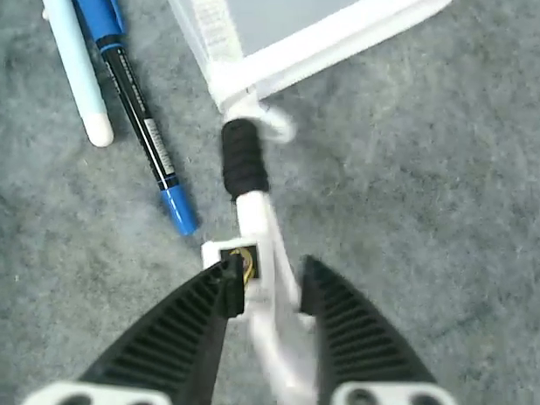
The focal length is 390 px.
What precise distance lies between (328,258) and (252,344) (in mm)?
64

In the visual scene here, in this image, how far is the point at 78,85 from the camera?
186mm

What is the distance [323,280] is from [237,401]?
0.464ft

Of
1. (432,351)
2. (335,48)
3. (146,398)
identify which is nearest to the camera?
(146,398)

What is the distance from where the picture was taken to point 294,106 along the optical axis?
7.82 inches

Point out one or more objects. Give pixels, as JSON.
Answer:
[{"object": "black grip", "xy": [245, 162]}]

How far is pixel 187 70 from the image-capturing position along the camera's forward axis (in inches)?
7.69

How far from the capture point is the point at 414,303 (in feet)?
0.711

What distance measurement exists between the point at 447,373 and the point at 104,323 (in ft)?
0.631

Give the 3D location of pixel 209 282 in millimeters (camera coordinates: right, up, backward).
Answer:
(-17, -23, -114)

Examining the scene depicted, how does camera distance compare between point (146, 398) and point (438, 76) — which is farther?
point (438, 76)

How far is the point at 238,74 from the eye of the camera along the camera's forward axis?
19.0 centimetres

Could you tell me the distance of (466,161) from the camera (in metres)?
0.206

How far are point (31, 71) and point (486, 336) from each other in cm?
27.6

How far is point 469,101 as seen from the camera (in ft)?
0.660

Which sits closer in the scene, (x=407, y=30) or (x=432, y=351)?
(x=407, y=30)

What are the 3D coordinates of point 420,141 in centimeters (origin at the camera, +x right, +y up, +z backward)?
(7.8, 3.2, -20.4)

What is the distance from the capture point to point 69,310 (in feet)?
0.695
